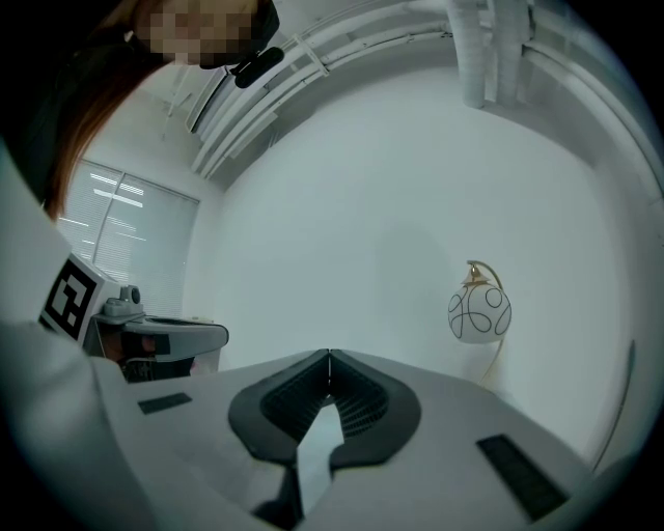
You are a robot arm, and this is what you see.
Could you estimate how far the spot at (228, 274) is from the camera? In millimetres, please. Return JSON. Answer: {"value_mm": 1211}
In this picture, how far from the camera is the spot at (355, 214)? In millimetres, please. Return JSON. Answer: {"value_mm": 653}
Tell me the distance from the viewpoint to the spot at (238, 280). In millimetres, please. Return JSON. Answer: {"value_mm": 1101}
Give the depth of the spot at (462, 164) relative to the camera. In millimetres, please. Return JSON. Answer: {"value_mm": 435}
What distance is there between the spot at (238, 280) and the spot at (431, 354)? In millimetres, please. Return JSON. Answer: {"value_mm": 1261}
